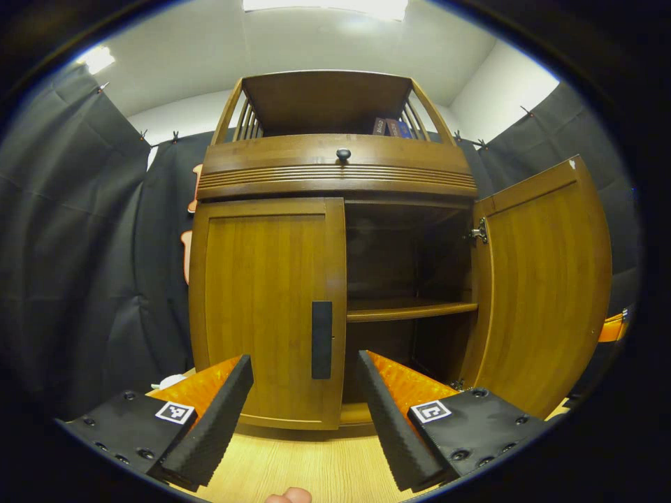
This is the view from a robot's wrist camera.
What is the range offset of point x=405, y=158 behind point x=329, y=406?
A: 140 millimetres
B: 32 millimetres
C: 52 millimetres
D: 85 millimetres
D
Could you estimate how far point x=400, y=349 is from the camera?
A: 1537 millimetres
B: 726 millimetres
C: 3252 millimetres
B
In this picture, how far from the camera is point x=309, y=142?
A: 193 millimetres
B: 90 millimetres
C: 414 millimetres
C
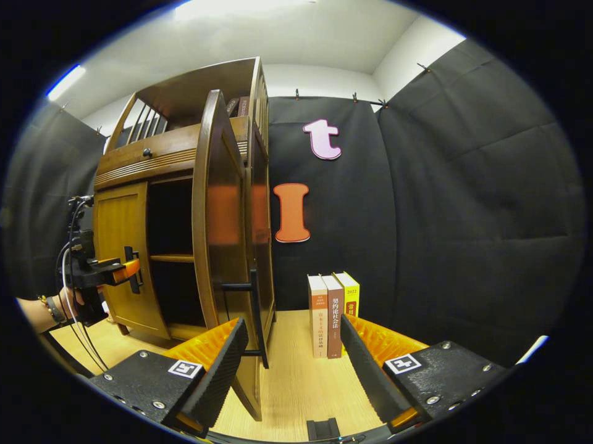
What is the range offset of point x=294, y=77 behind point x=341, y=189?
A: 320 millimetres
B: 148 millimetres
B
Could you estimate how far point x=398, y=161 is from the camera?
A: 1716 millimetres
B: 702 millimetres
C: 1098 millimetres
D: 449 millimetres
B
In this picture, how far from the camera is point x=317, y=114?
A: 1339 millimetres
B: 767 millimetres
B
